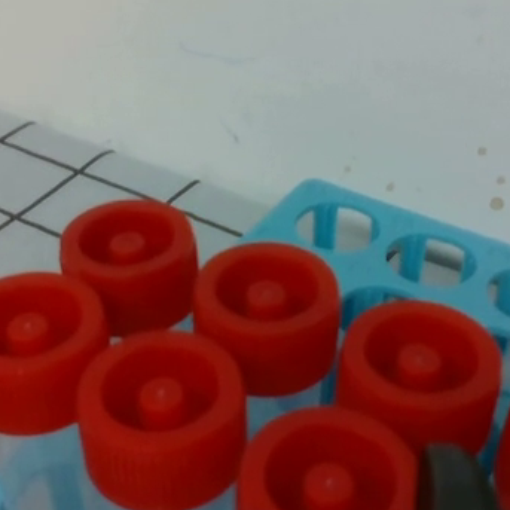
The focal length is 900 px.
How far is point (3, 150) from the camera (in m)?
0.405
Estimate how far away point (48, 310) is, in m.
0.160
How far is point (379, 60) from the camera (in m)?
0.303
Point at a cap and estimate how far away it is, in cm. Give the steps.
Position in the image: (26, 332)
Edges: (12, 277), (51, 430)
Apparent size = √((51 − 12)² + (430 − 277)²) = 158 px
Real size ≈ 2.9 cm
Depth = focal length × real size ÷ apparent size = 900 × 2.9 ÷ 158 = 16.5 cm
